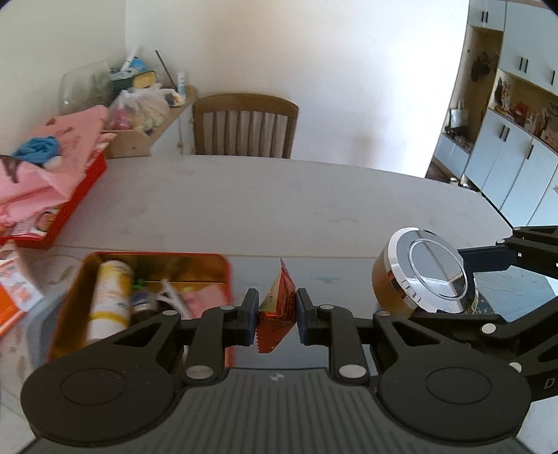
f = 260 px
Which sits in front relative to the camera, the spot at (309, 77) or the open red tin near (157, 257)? The open red tin near (157, 257) is nearer.
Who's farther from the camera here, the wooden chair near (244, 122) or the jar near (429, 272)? The wooden chair is deeper.
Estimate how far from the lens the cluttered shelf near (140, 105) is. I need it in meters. 0.590 m from the camera.
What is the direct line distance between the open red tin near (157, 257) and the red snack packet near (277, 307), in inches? Just about 7.8 in.
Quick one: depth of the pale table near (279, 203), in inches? The camera is 18.6 in from the pale table near (279, 203).
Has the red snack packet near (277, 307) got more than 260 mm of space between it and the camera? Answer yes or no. No.
